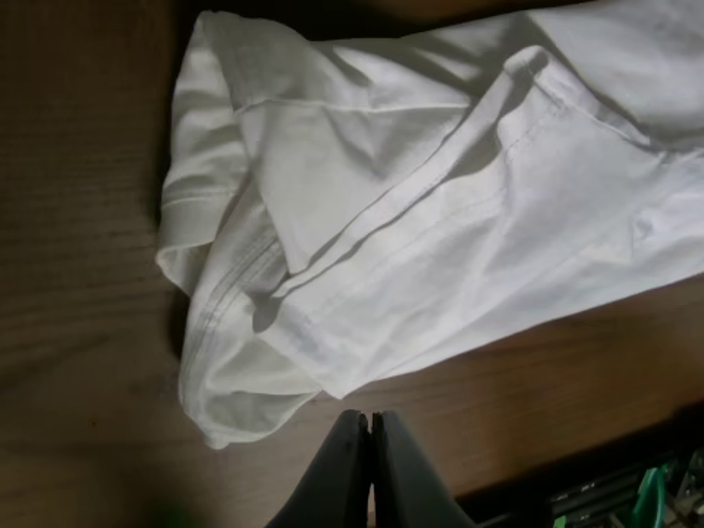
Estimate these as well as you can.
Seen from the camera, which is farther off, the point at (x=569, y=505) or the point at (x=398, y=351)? The point at (x=569, y=505)
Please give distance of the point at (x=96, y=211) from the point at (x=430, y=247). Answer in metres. 0.130 meters
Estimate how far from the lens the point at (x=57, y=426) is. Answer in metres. 0.222 meters
